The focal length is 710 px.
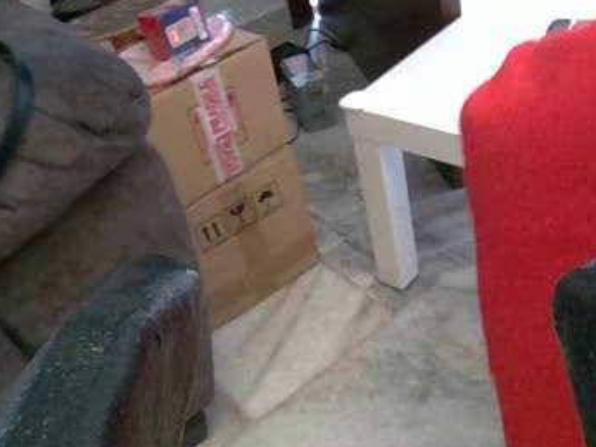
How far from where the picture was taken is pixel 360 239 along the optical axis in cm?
125.5

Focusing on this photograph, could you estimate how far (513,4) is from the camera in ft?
3.607

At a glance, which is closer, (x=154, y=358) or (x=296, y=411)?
(x=154, y=358)

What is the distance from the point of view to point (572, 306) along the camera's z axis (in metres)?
0.096

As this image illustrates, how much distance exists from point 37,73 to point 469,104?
19.20 inches

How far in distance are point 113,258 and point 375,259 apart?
1.632 ft

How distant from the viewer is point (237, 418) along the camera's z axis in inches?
39.70

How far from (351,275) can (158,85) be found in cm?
46.1

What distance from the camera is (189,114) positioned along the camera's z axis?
97.2 centimetres

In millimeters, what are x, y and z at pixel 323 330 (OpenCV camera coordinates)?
(40, 170, 1105)

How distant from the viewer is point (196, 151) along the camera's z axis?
1.000 meters

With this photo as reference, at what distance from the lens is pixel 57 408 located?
0.062 meters

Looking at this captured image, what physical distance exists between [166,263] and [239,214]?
3.271 feet

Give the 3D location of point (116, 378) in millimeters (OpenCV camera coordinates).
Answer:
(-17, 15, 66)

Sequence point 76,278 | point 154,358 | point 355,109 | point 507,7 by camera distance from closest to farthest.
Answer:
point 154,358 → point 76,278 → point 355,109 → point 507,7

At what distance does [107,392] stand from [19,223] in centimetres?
62.0

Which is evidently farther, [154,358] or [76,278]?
[76,278]

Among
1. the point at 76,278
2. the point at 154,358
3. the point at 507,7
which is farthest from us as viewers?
the point at 507,7

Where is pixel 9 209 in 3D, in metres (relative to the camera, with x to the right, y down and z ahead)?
(-0.256, -0.012, 0.628)

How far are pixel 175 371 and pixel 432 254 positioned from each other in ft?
3.696

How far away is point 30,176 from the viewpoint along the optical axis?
2.058 ft

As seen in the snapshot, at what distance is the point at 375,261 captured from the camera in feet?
3.795
